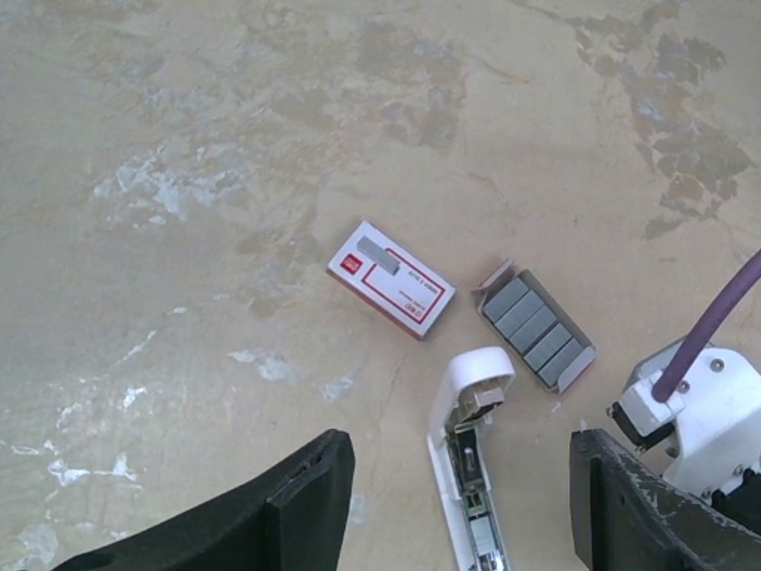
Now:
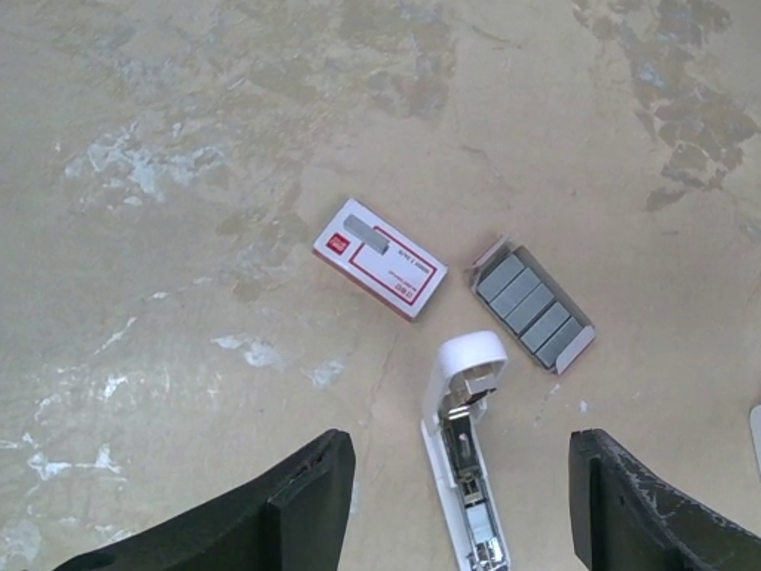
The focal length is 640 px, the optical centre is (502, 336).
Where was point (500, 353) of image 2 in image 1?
[507, 367]
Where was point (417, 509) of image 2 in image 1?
[422, 521]
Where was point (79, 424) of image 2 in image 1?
[98, 433]
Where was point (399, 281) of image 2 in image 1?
[409, 300]
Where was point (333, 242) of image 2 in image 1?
[346, 262]
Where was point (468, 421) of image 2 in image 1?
[473, 435]
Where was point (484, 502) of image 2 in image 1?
[487, 515]
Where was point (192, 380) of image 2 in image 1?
[208, 392]
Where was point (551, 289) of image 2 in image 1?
[553, 311]
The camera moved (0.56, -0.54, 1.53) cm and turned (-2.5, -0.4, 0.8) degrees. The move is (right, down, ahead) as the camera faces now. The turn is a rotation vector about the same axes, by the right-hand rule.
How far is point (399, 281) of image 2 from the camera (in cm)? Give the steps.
Same point in image 1: (409, 300)
Lens distortion: small
With the camera's turn undone = (409, 300) rotated by (2.5, 0.4, -0.8) degrees = (413, 273)
Shift in x = 413 - 399 = 14 px
Pixels from centre = 413 - 502 = -89 px
Depth = (focal length * move right - pixels from centre * move ahead) / shift = (640 * 0.56 - (-89) * 1.53) / 14 = (358.4 - (-136.17)) / 14 = 494.57 / 14 = 35.3 cm
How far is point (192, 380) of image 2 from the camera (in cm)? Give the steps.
Same point in image 1: (208, 392)
Lens distortion: small
With the camera's turn undone = (208, 392) rotated by (2.5, 0.4, -0.8) degrees = (215, 368)
Shift in x = 215 - 192 = 23 px
Pixels from centre = 215 - 502 = -287 px
Depth = (focal length * move right - pixels from centre * move ahead) / shift = (640 * 0.56 - (-287) * 1.53) / 23 = (358.4 - (-439.11)) / 23 = 797.51 / 23 = 34.7 cm
